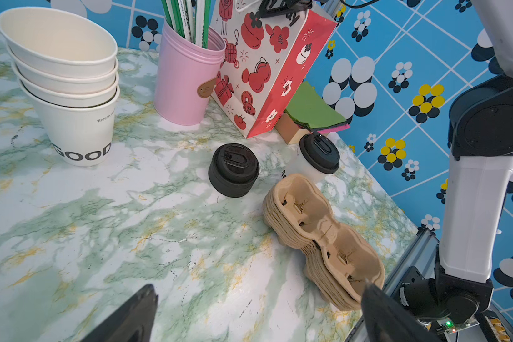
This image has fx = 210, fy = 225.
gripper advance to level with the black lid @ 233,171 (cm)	26.3
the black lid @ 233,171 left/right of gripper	left
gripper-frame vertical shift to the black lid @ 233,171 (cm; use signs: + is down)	7.0
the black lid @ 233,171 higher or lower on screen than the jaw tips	higher
